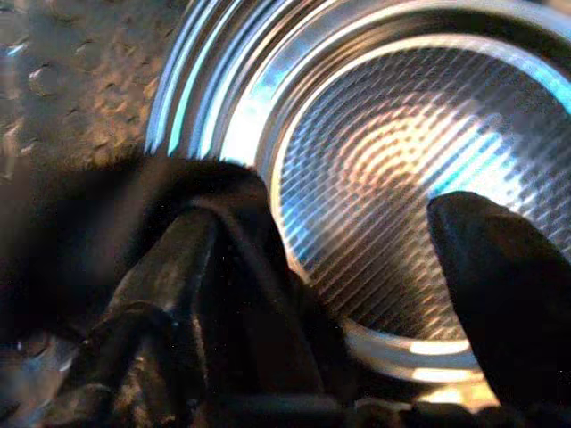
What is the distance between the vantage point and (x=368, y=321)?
40.6 cm

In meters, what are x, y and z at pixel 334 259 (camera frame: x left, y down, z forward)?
(-0.054, 0.056, 0.409)

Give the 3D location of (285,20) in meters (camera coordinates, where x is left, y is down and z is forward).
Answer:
(0.001, -0.199, 0.378)

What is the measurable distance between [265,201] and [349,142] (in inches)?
12.51

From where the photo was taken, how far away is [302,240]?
41.9cm

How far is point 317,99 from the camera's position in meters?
0.412

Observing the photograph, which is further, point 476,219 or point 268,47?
point 268,47

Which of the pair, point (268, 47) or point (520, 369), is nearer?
point (520, 369)

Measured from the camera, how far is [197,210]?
0.275 feet

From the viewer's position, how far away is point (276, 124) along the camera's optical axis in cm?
41.4

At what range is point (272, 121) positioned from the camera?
1.343 ft

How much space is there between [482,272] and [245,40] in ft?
1.241

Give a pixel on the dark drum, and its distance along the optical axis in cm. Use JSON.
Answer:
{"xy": [419, 178], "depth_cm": 37.9}

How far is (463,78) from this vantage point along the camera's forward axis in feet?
1.151

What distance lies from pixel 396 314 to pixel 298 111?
252mm

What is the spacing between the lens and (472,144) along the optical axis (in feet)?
1.160

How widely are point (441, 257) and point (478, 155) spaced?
0.306 m
